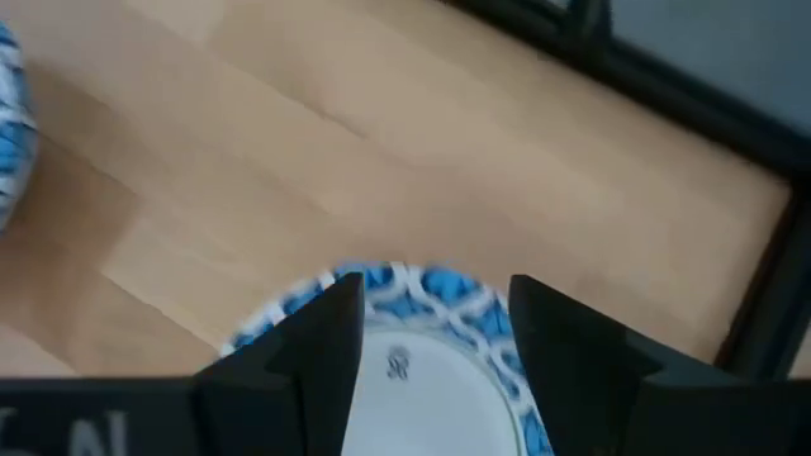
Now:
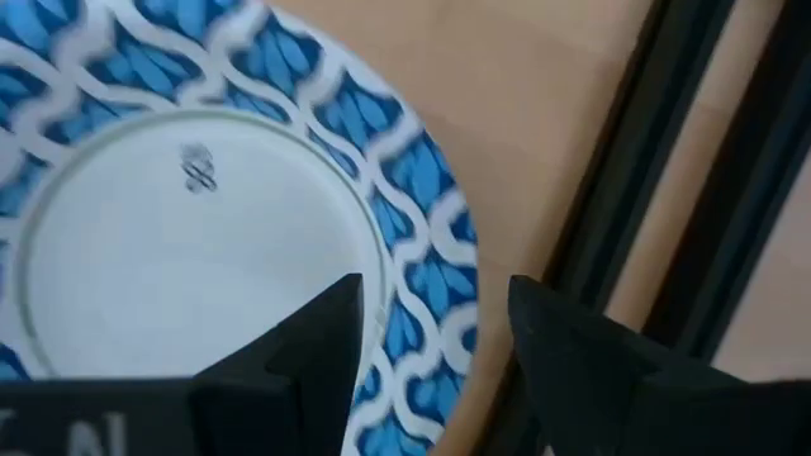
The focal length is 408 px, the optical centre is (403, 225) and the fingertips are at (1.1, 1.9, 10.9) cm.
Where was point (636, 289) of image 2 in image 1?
out of view
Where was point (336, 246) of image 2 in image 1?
[488, 437]
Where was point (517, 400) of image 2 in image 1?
out of view
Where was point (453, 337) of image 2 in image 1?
out of view
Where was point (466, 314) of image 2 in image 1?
out of view
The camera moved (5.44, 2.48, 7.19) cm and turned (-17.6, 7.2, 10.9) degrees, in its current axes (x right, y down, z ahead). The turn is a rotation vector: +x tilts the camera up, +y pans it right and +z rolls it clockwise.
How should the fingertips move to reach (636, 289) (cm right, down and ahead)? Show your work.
Same point in image 1: out of view, so can't triangulate
Depth by eye: about 17.2 cm
Right of the camera = (x - centre x) * depth / focal length = (636 - 403) * 17.2 / 408 = 9.8 cm
Down from the camera = (y - centre y) * depth / focal length = (289 - 225) * 17.2 / 408 = 2.7 cm
From the fingertips = (right, down, depth) - fingertips = (9.8, 2.7, 17.2) - (1.1, 1.9, 10.9) = (8.7, 0.8, 6.3) cm
Would closing now pinch that exact spot? no
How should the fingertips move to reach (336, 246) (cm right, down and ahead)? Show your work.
Same point in image 1: (488, 437)
Lens distortion: small
With the camera's turn undone = (488, 437) rotated by (17.6, -7.2, -10.9) degrees = (453, 281)
Disparity in x = 453 - 336 = 117 px
Pixels from centre = 453 - 403 = 50 px
Depth = (focal length * move right - pixels from centre * move ahead) / disparity = (408 * 5.44 - 50 * 7.19) / 117 = (2219.52 - 359.5) / 117 = 1860.02 / 117 = 15.9 cm
Right of the camera = (x - centre x) * depth / focal length = (336 - 403) * 15.9 / 408 = -2.6 cm
Down from the camera = (y - centre y) * depth / focal length = (246 - 225) * 15.9 / 408 = 0.8 cm
From the fingertips = (right, down, depth) - fingertips = (-2.6, 0.8, 15.9) - (1.1, 1.9, 10.9) = (-3.7, -1.1, 5.0) cm
Would closing now pinch that exact spot? no
